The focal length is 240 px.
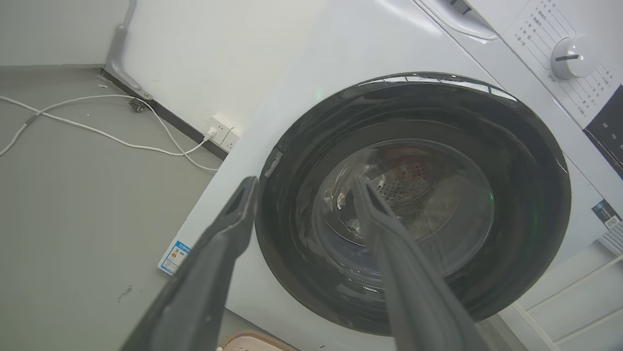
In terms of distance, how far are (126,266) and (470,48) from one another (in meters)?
0.811

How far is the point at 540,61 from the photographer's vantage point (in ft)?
1.133

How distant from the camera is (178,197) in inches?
31.63

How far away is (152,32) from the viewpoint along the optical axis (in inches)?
36.54

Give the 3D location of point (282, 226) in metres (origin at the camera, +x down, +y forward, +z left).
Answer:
(0.108, 0.431, 0.051)

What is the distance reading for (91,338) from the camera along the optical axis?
1.371 ft

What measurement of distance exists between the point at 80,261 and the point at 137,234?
133mm

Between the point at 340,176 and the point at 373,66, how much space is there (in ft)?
0.626

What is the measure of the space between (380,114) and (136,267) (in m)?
0.646

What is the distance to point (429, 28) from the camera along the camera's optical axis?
13.00 inches

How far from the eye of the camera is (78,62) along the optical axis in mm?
892

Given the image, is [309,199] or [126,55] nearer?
[309,199]

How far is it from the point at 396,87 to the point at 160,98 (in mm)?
1073

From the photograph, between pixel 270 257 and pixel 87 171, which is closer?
pixel 270 257

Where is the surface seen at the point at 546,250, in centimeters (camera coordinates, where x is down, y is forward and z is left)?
(13.4, 36.1, -37.2)

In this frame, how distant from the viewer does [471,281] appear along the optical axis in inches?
16.51

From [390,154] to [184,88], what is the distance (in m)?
0.948

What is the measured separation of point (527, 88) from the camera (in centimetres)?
35.7

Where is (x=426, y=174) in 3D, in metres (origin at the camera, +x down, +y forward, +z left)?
(0.013, 0.424, -0.204)

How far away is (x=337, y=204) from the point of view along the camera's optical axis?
476 mm

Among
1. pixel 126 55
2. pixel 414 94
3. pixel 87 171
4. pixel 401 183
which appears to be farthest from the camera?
pixel 126 55

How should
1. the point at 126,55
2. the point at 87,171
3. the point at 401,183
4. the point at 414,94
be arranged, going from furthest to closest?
the point at 126,55, the point at 87,171, the point at 401,183, the point at 414,94
